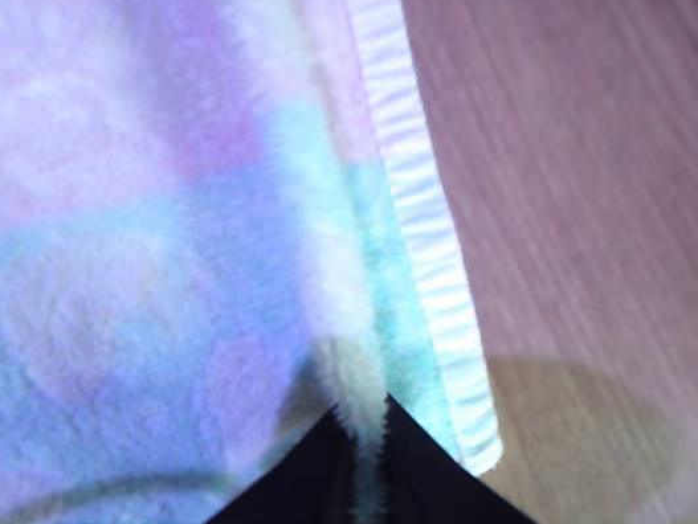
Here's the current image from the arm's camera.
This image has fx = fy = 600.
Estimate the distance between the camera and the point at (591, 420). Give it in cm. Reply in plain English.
The estimated depth of the point at (591, 420) from the camera is 15.0 cm.
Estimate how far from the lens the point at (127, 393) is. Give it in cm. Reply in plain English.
The camera's distance to the point at (127, 393) comes out to 13.9 cm.
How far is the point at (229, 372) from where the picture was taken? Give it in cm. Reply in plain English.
The estimated depth of the point at (229, 372) from the camera is 14.2 cm.
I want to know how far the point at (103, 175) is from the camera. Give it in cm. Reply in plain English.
From the viewpoint of this photo, the point at (103, 175) is 14.3 cm away.
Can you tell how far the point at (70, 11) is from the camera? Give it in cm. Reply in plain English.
The picture puts the point at (70, 11) at a depth of 14.7 cm.
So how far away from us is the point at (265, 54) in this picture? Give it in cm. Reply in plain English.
From the lens, the point at (265, 54) is about 14.8 cm away.
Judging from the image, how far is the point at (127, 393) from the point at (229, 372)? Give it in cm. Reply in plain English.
Between the point at (127, 393) and the point at (229, 372), the distance is 2.3 cm.
